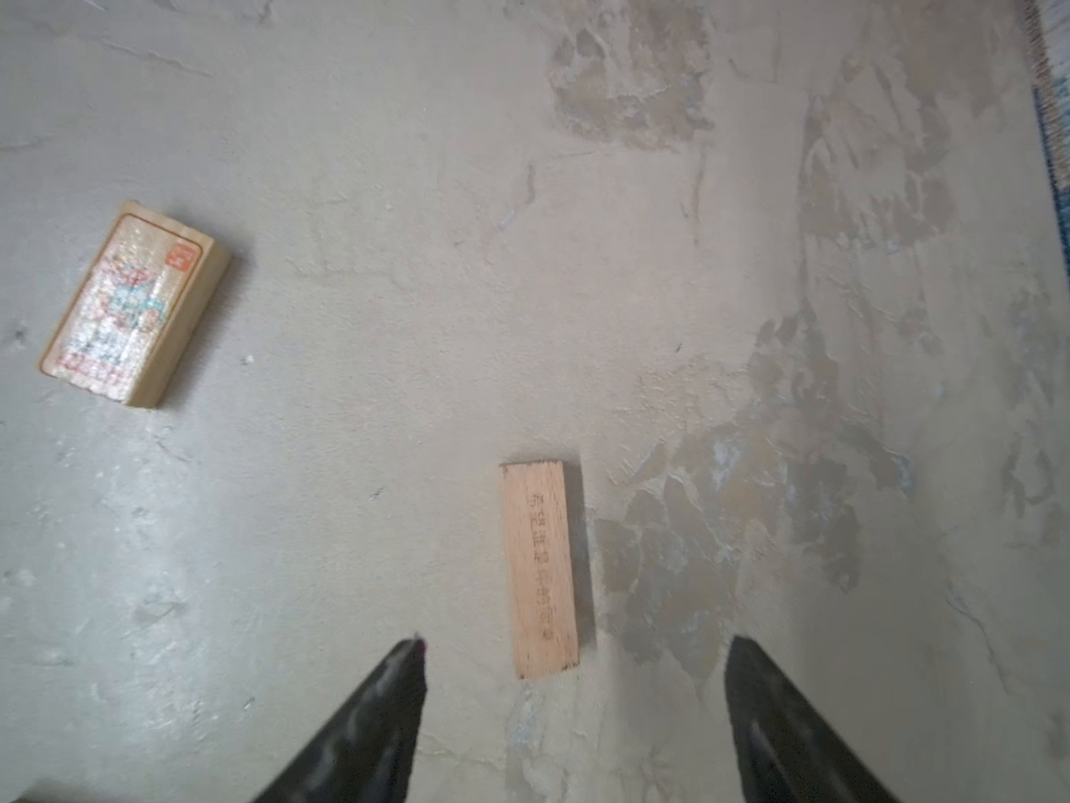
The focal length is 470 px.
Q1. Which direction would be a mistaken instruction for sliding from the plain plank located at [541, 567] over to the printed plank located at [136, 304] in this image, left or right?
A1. right

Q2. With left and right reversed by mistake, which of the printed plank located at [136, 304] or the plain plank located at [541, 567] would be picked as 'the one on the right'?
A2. the printed plank

